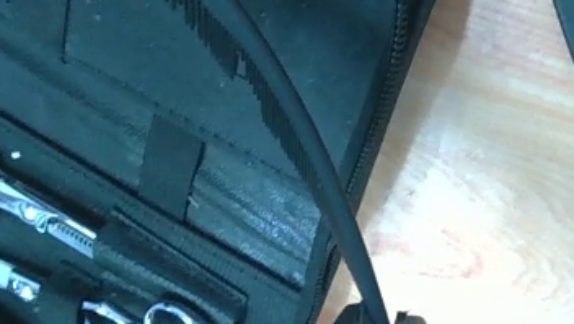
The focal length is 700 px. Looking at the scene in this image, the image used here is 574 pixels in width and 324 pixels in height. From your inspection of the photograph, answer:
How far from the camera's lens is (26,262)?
0.273 m

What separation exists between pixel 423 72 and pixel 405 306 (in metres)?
0.071

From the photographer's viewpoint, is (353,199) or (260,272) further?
(260,272)

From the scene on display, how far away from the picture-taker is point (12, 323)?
0.284 metres

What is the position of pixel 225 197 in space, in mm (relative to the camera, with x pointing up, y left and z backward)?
(-11, 17, -215)

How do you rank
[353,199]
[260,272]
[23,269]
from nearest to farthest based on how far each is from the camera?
1. [353,199]
2. [260,272]
3. [23,269]

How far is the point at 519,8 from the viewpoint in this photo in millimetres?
157

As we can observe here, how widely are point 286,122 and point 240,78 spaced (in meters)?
0.016

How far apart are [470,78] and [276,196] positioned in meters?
0.067

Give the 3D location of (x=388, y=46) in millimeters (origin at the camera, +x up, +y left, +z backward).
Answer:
(27, -25, -169)

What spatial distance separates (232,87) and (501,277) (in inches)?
3.50

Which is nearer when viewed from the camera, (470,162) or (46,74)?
(470,162)

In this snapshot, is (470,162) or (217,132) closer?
(470,162)

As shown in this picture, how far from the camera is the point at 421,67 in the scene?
0.572 ft

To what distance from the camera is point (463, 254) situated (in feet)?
0.609

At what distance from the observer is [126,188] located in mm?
235

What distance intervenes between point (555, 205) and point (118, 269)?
145mm

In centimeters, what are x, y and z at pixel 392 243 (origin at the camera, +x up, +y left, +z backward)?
(-2.3, -3.0, -19.7)

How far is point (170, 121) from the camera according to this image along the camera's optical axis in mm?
213

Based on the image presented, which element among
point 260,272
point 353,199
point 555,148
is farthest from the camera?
point 260,272

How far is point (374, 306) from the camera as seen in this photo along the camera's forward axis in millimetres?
142

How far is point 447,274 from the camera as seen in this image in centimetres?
19.1
